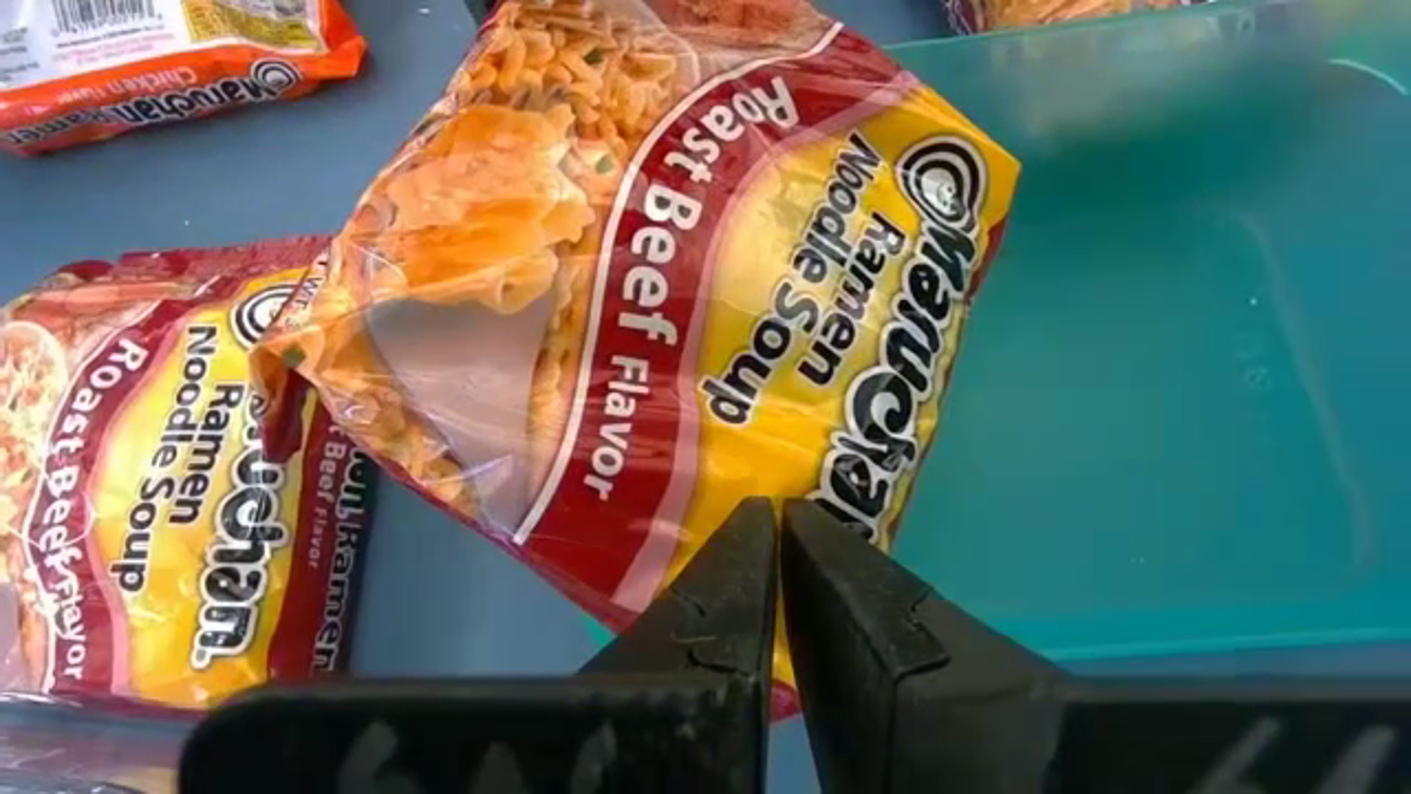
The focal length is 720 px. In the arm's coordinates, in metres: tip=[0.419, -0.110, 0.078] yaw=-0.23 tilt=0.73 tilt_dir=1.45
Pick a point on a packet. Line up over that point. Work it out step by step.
Packet: at (184, 541)
Where the gripper would land: (781, 590)
Offset right in the image ≈ -0.143 m
Offset up in the image ≈ 0.009 m
Image right, in the arm's axes = (cos(yaw), sin(yaw)) = (cos(-0.23), sin(-0.23)) = (0.974, -0.228)
Image up, in the arm's axes = (-sin(yaw), cos(yaw)) = (0.228, 0.974)
Move = offset right * image right + offset up * image up = -0.143 * (0.974, -0.228) + 0.009 * (0.228, 0.974) = (-0.137, 0.041) m
Target = tip + move = (0.419, -0.110) + (-0.137, 0.041) = (0.282, -0.069) m
Distance to move = sqrt((-0.137)^2 + 0.041^2) = 0.143 m
Already lined up (within 0.02 m)? 0.143 >= 0.02, so no
